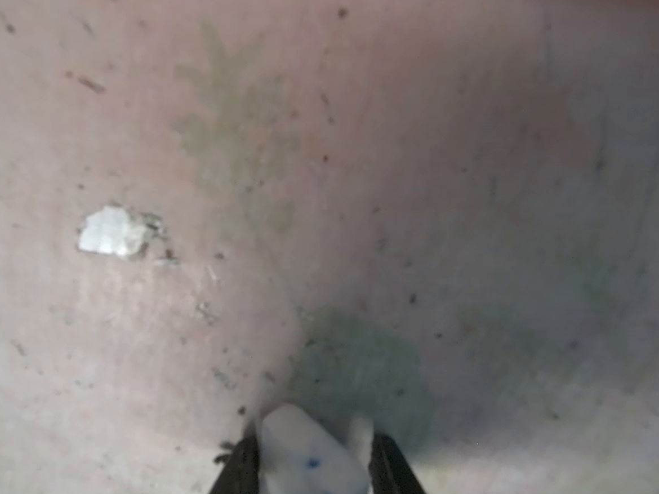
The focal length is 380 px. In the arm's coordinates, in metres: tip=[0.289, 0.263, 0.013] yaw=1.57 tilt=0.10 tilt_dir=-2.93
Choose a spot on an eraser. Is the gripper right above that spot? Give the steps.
Eraser: pixel (312, 477)
Spot straight below the gripper: (308, 452)
Gap right in the image ~ 0.001 m
Gap up in the image ~ 0.008 m (measured in the arm's xy plane; from this camera angle, the point appears below the landing spot)
Image right, in the arm's axes = (cos(yaw), sin(yaw)) = (cos(1.57), sin(1.57)) = (0.001, 1.000)
Image up, in the arm's axes = (-sin(yaw), cos(yaw)) = (-1.000, 0.001)
Move = gap right * image right + gap up * image up = 0.001 * (0.001, 1.000) + 0.008 * (-1.000, 0.001) = (-0.008, 0.001) m
New position = tip + move = (0.289, 0.263) + (-0.008, 0.001) = (0.281, 0.264) m
Length of the move = sqrt((-0.008)**2 + 0.001**2) = 0.008 m
Lined up (within 0.02 m)? 0.008 < 0.02, so yes
